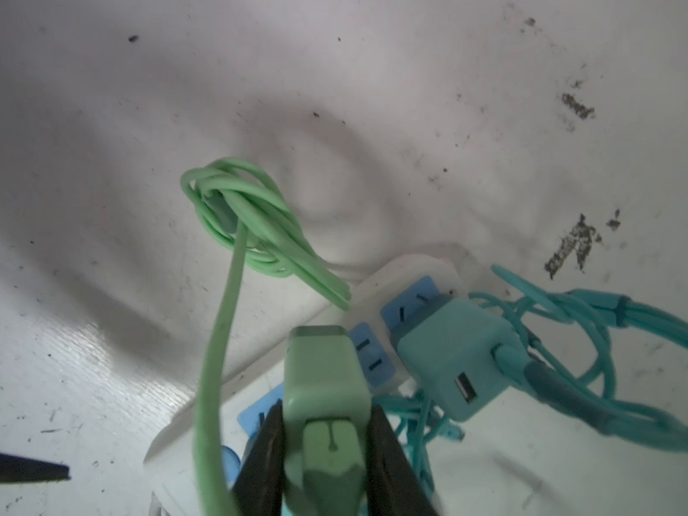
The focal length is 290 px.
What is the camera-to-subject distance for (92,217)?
0.160 metres

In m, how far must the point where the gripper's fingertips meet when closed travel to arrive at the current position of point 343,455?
0.025

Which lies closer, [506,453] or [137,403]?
[137,403]

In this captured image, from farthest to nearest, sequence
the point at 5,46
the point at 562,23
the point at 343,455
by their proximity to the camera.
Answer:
the point at 562,23, the point at 5,46, the point at 343,455

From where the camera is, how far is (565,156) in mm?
210

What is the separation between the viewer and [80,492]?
6.32 inches

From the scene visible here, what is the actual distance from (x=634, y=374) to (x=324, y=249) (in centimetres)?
23.1

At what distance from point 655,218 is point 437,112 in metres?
0.173

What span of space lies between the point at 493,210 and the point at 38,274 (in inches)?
11.17

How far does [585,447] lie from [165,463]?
0.266 metres

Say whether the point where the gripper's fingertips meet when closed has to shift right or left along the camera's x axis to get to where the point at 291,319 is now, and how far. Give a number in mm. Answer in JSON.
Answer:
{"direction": "left", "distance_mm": 28}

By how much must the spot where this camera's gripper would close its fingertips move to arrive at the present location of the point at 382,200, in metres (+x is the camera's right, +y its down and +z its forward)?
(0.030, -0.085, 0.094)

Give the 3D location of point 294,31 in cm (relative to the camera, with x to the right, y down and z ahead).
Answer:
(-3.2, -13.5, 18.1)

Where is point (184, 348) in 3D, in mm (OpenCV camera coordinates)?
(-97, 51, 169)

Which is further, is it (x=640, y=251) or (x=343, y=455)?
(x=640, y=251)

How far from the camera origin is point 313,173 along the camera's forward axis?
18.2 centimetres

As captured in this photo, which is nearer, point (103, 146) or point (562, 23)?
point (103, 146)

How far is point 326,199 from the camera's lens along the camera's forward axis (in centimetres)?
18.3

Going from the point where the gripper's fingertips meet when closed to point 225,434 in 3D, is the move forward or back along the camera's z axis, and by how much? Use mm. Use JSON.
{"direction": "forward", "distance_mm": 50}

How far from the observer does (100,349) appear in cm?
16.2

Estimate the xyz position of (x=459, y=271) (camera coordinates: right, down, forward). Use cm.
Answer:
(7.6, 0.9, 19.7)

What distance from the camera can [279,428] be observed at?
0.079 metres

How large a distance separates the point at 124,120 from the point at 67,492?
8.17 inches

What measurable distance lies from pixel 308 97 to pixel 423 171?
8.6 centimetres

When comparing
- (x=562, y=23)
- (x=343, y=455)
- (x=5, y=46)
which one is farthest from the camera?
(x=562, y=23)

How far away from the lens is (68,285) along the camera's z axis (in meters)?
0.158

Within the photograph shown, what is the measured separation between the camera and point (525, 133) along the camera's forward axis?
0.675ft
